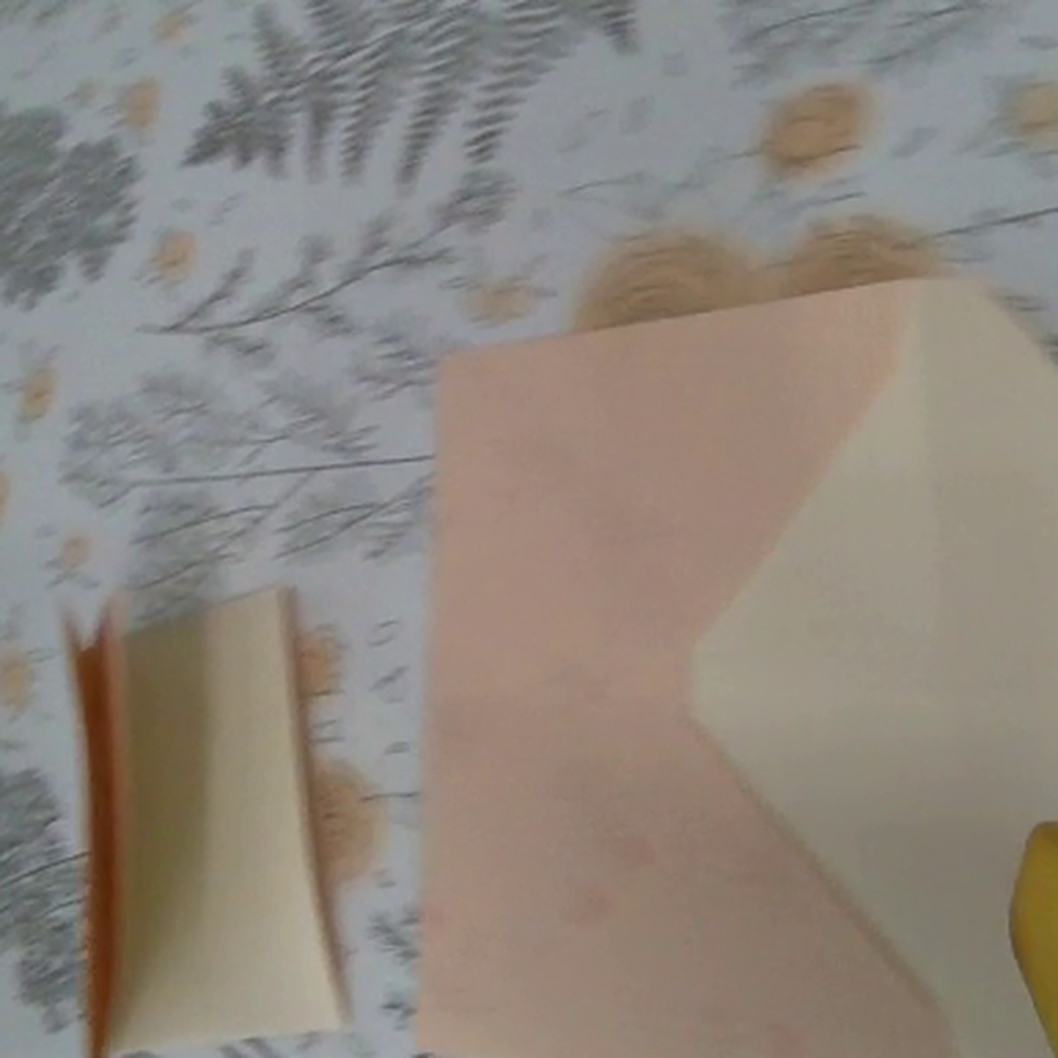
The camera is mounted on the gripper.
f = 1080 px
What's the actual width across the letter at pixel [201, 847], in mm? 55
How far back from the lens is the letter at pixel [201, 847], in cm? 27.3
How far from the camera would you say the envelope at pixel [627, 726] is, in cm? 23.1
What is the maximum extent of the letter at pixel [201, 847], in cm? 10.5
